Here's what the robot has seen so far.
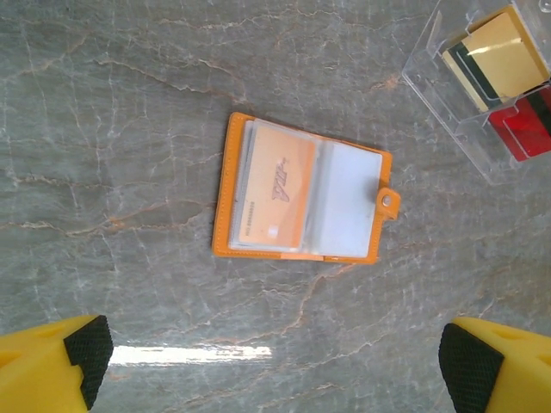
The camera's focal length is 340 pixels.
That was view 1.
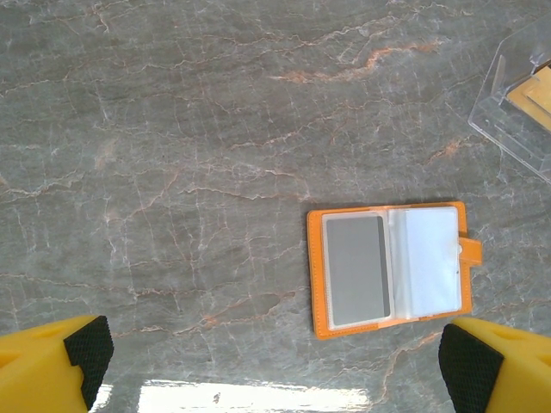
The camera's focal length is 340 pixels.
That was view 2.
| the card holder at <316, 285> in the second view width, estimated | 0.102m |
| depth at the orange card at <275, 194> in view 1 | 0.258m |
